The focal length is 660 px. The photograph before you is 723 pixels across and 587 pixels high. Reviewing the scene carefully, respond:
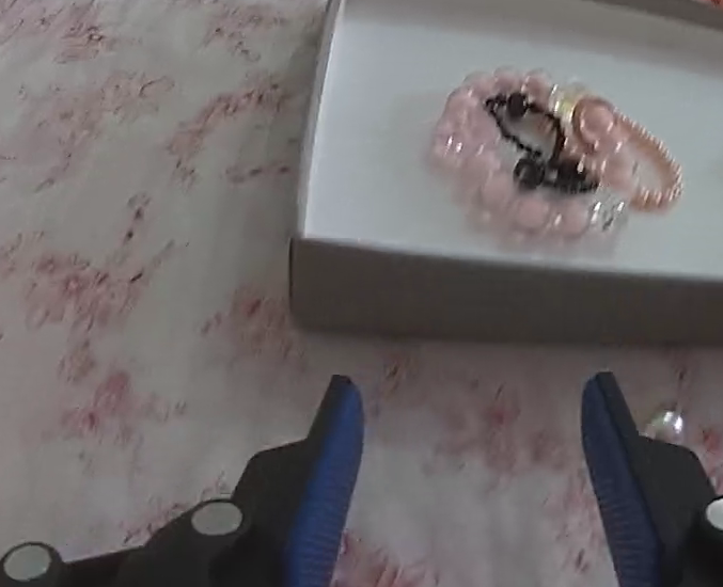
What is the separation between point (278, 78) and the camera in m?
0.26

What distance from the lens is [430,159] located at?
0.23 m

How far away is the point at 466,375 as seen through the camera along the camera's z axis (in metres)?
0.18

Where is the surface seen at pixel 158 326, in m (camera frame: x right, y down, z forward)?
(-0.057, 0.010, 0.178)

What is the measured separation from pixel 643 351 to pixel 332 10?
0.18 m

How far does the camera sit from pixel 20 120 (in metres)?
0.23

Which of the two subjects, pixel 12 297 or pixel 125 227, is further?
pixel 125 227

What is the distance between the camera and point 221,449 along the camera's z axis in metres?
0.16

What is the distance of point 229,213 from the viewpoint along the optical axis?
0.21m

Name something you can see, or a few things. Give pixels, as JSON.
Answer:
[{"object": "small clear bead", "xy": [666, 425]}]

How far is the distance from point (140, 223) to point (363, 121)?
0.306ft

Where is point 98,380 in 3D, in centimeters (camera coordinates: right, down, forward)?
(-7.0, 2.4, 16.4)

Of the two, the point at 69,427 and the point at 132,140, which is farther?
the point at 132,140

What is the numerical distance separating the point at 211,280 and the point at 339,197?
52mm

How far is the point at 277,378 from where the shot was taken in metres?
0.17

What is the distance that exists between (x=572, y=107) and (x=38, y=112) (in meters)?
0.21

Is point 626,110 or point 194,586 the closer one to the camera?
point 194,586

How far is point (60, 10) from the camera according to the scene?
289 millimetres
